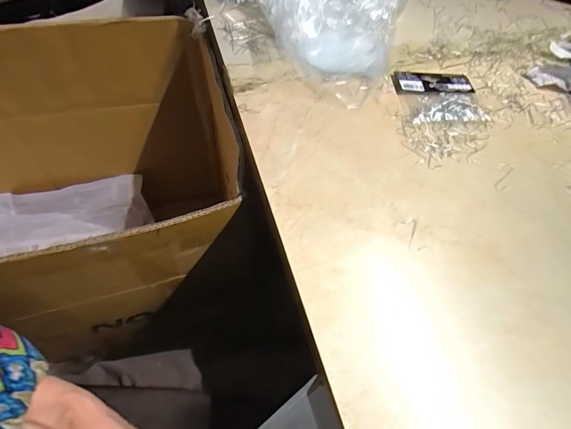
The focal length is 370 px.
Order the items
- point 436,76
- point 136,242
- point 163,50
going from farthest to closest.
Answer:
1. point 163,50
2. point 436,76
3. point 136,242

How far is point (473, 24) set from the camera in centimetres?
55.8

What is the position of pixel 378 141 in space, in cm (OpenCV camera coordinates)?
(10.4, -8.2, 41.2)

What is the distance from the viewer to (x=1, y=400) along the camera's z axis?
0.945ft

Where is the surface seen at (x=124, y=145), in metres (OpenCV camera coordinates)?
(-0.322, -0.137, 0.735)

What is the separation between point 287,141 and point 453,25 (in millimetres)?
360

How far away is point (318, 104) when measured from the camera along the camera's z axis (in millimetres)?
435

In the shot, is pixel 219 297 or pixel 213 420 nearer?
pixel 213 420

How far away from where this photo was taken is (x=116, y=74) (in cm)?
59.5

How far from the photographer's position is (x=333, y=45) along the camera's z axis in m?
0.51

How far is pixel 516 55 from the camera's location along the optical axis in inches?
20.43

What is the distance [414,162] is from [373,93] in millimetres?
107

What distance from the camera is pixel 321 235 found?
343 mm

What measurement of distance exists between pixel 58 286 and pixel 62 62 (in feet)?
1.12

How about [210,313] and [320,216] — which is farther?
[210,313]

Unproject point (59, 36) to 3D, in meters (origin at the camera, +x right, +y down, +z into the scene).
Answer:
(-0.316, -0.249, 0.516)

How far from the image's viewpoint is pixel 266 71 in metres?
0.46

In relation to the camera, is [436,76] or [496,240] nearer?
[496,240]

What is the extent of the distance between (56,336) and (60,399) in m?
0.30

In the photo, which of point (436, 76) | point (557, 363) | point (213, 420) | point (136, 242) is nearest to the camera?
point (557, 363)

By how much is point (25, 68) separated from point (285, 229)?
1.616ft

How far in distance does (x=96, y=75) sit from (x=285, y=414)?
56.8 cm

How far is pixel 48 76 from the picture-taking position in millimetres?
570
